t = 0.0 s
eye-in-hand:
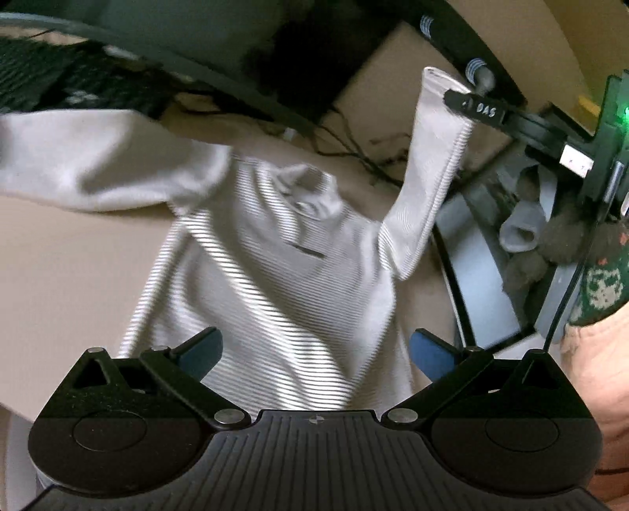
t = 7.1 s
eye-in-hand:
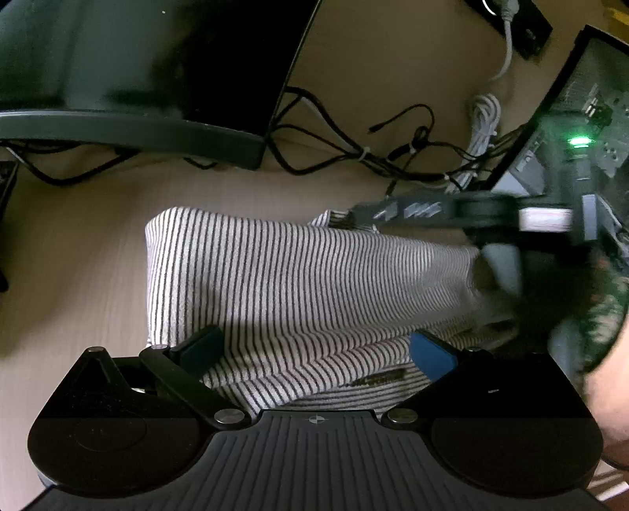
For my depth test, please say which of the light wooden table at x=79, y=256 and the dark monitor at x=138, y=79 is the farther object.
the light wooden table
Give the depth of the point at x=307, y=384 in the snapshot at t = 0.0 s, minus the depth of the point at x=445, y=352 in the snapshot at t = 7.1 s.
136 mm
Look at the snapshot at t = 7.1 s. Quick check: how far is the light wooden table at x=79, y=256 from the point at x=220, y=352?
127 mm
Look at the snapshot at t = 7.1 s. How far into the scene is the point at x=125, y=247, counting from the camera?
174 mm
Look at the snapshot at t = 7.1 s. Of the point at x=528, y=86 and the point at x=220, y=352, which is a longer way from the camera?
the point at x=528, y=86
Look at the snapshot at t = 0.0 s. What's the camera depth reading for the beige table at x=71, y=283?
168 mm
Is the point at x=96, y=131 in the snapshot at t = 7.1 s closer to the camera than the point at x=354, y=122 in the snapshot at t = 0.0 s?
yes
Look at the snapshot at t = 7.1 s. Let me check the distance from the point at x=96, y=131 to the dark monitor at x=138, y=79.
34 mm
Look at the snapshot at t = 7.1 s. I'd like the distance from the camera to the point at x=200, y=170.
257 mm
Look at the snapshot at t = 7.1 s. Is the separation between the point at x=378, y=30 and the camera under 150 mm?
no
